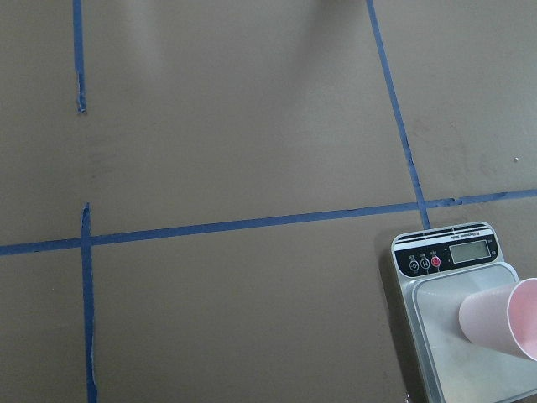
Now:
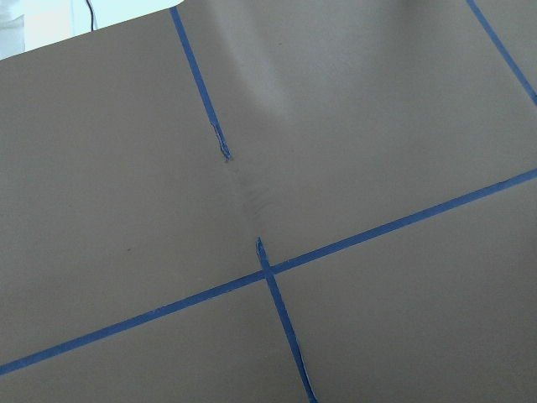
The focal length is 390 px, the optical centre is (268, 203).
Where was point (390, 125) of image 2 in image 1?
[262, 126]
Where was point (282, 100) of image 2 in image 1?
[161, 69]
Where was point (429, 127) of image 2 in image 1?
[298, 139]
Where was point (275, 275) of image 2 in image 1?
[92, 246]
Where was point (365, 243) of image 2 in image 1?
[198, 235]
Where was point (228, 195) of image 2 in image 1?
[69, 150]
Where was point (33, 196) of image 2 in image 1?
out of view
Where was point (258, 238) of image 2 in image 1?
[86, 204]
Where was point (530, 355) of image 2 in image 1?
[321, 379]
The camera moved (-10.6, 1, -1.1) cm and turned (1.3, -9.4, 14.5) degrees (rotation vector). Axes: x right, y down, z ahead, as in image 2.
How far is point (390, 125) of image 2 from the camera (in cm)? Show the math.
Match in image 1: (262, 126)
Lens distortion: small
Without the rotation = (262, 126) rotated by (-1.3, 9.4, -14.5) degrees = (307, 130)
Disparity in x = 307 − 390 = -83 px
Pixels from centre = 307 − 268 = 39 px
Depth = (focal length × move right − pixels from centre × move ahead) ÷ disparity = (390 × (-10.6) − 39 × (-1.1)) ÷ (-83) = (-4134 − (-42.9)) ÷ (-83) = -4091.1 ÷ (-83) = 49.3 cm
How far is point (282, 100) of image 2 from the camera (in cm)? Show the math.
Match in image 1: (161, 69)
Lens distortion: small
Without the rotation = (161, 69) rotated by (-1.3, 9.4, -14.5) degrees = (200, 105)
Disparity in x = 200 − 282 = -82 px
Pixels from centre = 200 − 268 = -68 px
Depth = (focal length × move right − pixels from centre × move ahead) ÷ disparity = (390 × (-10.6) − (-68) × (-1.1)) ÷ (-82) = (-4134 − 74.8) ÷ (-82) = -4208.8 ÷ (-82) = 51.3 cm
